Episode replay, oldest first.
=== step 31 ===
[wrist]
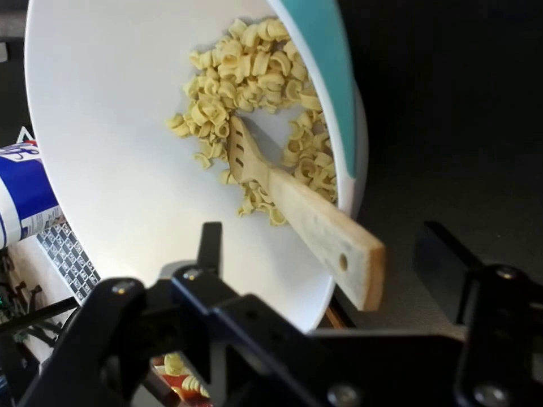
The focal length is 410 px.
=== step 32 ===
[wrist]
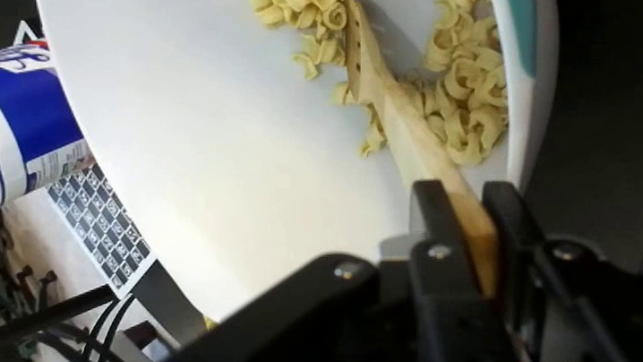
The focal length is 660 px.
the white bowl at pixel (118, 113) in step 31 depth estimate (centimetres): 36.2
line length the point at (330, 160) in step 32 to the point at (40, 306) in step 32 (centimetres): 363.5
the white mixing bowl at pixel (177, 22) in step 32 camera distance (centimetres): 39.1
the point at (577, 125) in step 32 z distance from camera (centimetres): 34.7
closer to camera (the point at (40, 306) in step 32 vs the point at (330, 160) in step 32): point at (330, 160) in step 32
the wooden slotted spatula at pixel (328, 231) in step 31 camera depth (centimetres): 17.0
